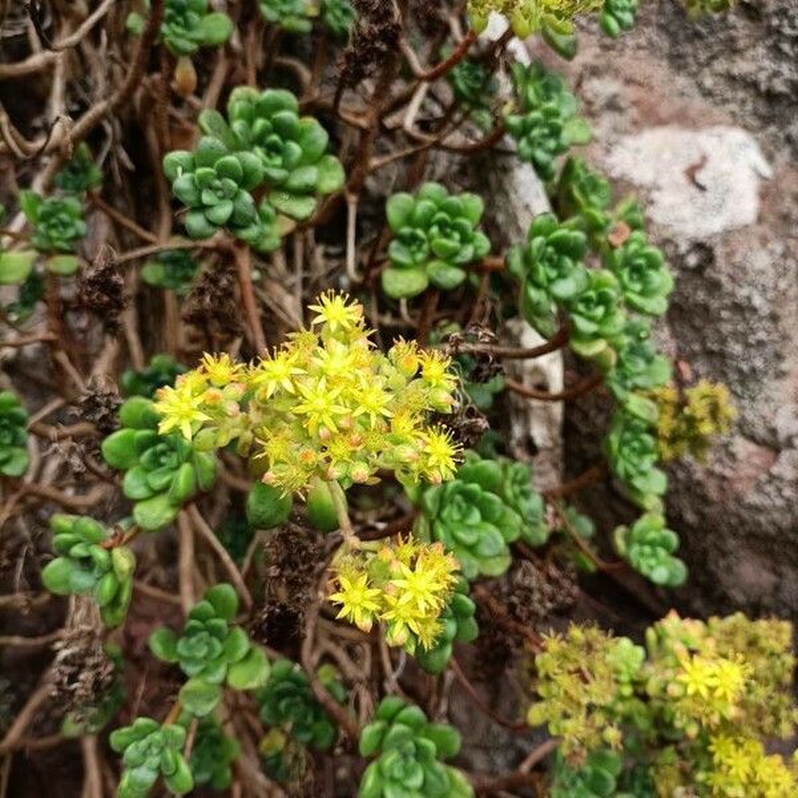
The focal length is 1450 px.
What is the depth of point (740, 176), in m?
0.434
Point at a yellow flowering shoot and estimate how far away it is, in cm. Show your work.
Position in the image: (323, 404)
Opposite edges: (156, 402), (451, 407)
Size in the image = √((451 - 156)² + (407 - 402)²) = 295 px
Actual size ≈ 5.8 cm
Distance = focal length × actual size / size in the image = 1450 × 5.8 / 295 = 28.5 cm
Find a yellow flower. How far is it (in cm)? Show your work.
Position in the image: (357, 600)
Opposite edges: (345, 575), (367, 631)
Size in the image = √((367 - 345)² + (631 - 575)²) = 60 px
Actual size ≈ 1.2 cm
Distance = focal length × actual size / size in the image = 1450 × 1.2 / 60 = 29.0 cm
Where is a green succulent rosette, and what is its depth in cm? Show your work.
Position in the image: (279, 148)
Opposite edges: (230, 93), (323, 194)
Size in the image = √((323 - 230)² + (194 - 93)²) = 137 px
Actual size ≈ 3.3 cm
Distance = focal length × actual size / size in the image = 1450 × 3.3 / 137 = 34.9 cm
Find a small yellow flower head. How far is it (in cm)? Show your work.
Position in the image: (399, 588)
Opposite edges: (334, 568), (447, 601)
Size in the image = √((447 - 334)² + (601 - 568)²) = 118 px
Actual size ≈ 2.3 cm
Distance = focal length × actual size / size in the image = 1450 × 2.3 / 118 = 28.3 cm
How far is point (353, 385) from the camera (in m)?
0.273
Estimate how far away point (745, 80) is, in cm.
44.6
